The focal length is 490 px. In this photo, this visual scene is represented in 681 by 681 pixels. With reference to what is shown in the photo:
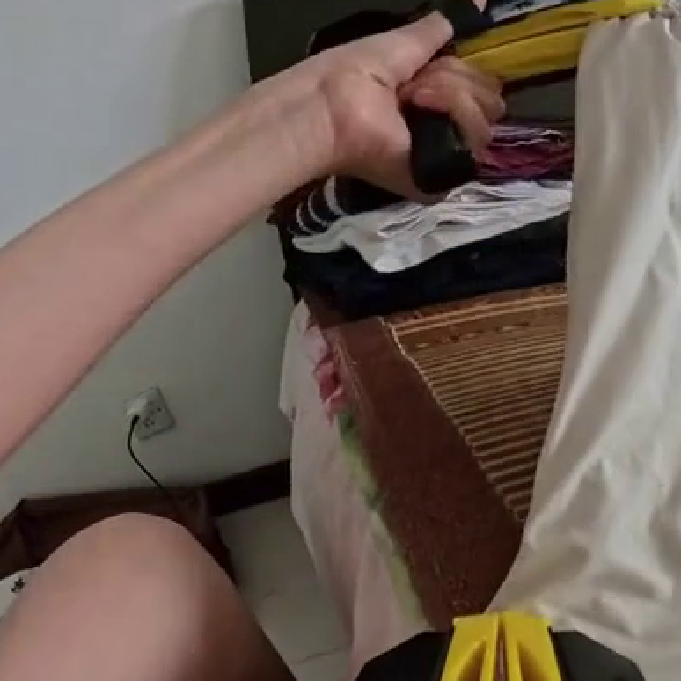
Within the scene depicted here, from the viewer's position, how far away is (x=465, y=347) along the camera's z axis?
2.655 feet

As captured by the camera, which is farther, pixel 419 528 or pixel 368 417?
pixel 368 417

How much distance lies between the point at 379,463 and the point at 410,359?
26.7 cm

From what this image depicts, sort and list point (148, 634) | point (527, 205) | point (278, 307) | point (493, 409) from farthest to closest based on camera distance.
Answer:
1. point (278, 307)
2. point (527, 205)
3. point (493, 409)
4. point (148, 634)

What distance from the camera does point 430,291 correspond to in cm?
102.8

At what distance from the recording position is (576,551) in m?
0.323

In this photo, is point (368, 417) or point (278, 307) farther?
point (278, 307)

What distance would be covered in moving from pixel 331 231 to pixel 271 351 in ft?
3.113

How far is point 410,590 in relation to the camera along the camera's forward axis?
398 mm

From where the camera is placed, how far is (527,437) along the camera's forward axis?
54.5 cm

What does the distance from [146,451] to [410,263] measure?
5.294 ft

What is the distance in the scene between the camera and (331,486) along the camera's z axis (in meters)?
0.660

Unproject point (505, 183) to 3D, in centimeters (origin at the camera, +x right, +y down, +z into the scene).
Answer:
(31.4, -34.2, 102.5)

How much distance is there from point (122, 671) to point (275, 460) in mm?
1895

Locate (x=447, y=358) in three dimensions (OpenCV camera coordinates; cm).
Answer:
(16.5, 2.4, 78.2)

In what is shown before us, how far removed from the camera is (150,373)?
6.619 ft

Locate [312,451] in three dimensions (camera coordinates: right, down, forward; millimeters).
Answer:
(-48, 177, 823)

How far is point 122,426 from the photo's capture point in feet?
6.796

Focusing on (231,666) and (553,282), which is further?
(553,282)

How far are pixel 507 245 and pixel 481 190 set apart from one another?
0.130 metres

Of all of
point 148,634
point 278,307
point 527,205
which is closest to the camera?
point 148,634

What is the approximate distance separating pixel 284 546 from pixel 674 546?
1.903 metres

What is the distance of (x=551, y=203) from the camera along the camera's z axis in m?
1.019
